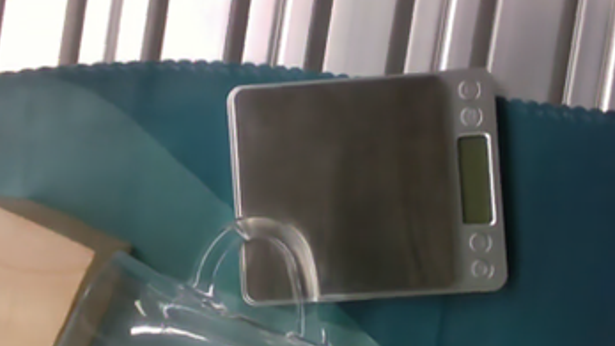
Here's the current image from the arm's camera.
Query: Depth estimate for the spot at pixel (279, 238), please.
A) 10in B) 15in
Result: B
Query: Give me the range from the camera to the spot at pixel (488, 144).
A) 15in B) 8in C) 3in D) 5in
Result: A
Query: Depth estimate for the spot at pixel (364, 116), please.
A) 28in B) 15in
Result: B
Query: Range to the spot at pixel (15, 313)?
A) 7in B) 13in
Result: B
Query: Give the depth of the spot at pixel (550, 132) relative to the camera.
A) 10in B) 15in
Result: B
